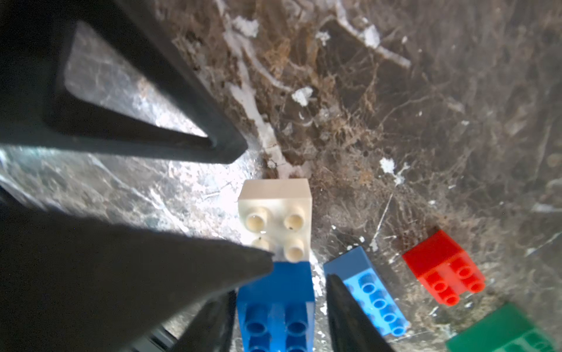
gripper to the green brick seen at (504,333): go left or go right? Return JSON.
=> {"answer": "right"}
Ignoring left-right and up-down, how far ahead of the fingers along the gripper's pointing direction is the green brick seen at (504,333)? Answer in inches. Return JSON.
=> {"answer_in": 1}
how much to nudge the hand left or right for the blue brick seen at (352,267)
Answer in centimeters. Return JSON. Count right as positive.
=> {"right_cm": 5}
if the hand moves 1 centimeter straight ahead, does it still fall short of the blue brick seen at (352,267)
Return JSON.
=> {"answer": true}
